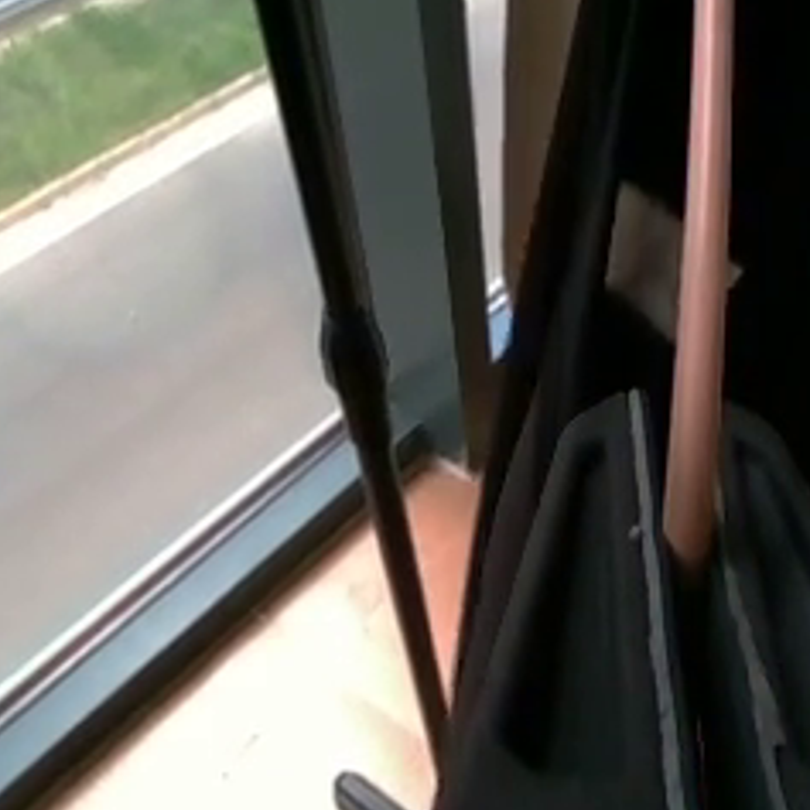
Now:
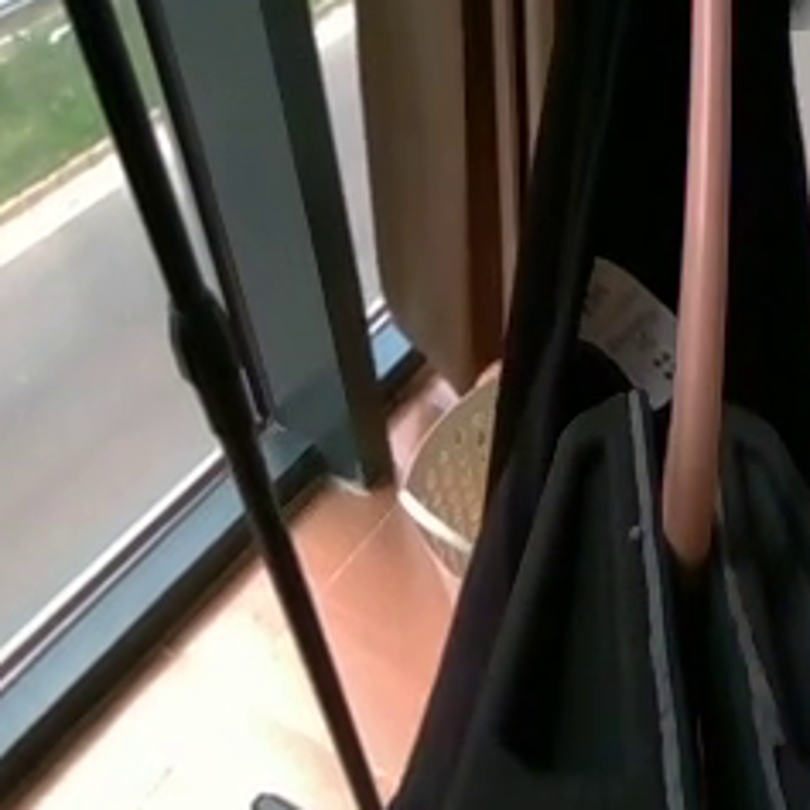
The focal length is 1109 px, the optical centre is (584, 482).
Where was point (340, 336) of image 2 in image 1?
[458, 313]
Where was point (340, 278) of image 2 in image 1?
[464, 254]
